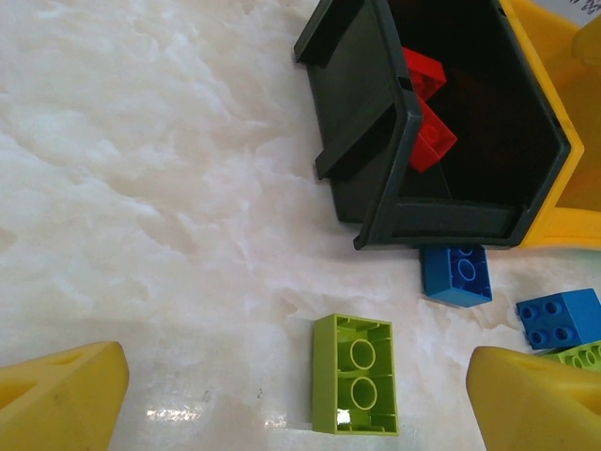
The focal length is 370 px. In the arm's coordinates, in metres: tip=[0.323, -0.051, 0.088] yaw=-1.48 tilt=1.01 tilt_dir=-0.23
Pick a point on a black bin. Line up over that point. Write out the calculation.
Black bin: at (360, 116)
Spot straight below the gripper: (215, 385)
Gap right in the image ~ 0.044 m
Gap up in the image ~ 0.120 m
Image right, in the arm's axes = (cos(yaw), sin(yaw)) = (cos(-1.48), sin(-1.48)) = (0.091, -0.996)
Image up, in the arm's axes = (-sin(yaw), cos(yaw)) = (0.996, 0.091)
Move = gap right * image right + gap up * image up = 0.044 * (0.091, -0.996) + 0.120 * (0.996, 0.091) = (0.124, -0.033) m
New position = tip + move = (0.323, -0.051) + (0.124, -0.033) = (0.447, -0.084) m
Distance to move = sqrt(0.124**2 + (-0.033)**2) = 0.128 m
Lined up to begin with (within 0.02 m)? 0.128 >= 0.02, so no
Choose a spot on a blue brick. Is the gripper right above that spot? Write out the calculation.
Blue brick: at (562, 319)
Spot straight below the gripper: (215, 385)
Gap right in the image ~ 0.206 m
Gap up in the image ~ 0.044 m
Image right, in the arm's axes = (cos(yaw), sin(yaw)) = (cos(-1.48), sin(-1.48)) = (0.091, -0.996)
Image up, in the arm's axes = (-sin(yaw), cos(yaw)) = (0.996, 0.091)
Move = gap right * image right + gap up * image up = 0.206 * (0.091, -0.996) + 0.044 * (0.996, 0.091) = (0.063, -0.201) m
New position = tip + move = (0.323, -0.051) + (0.063, -0.201) = (0.386, -0.252) m
Distance to move = sqrt(0.063**2 + (-0.201)**2) = 0.211 m
Lined up (within 0.02 m)? 0.211 >= 0.02, so no
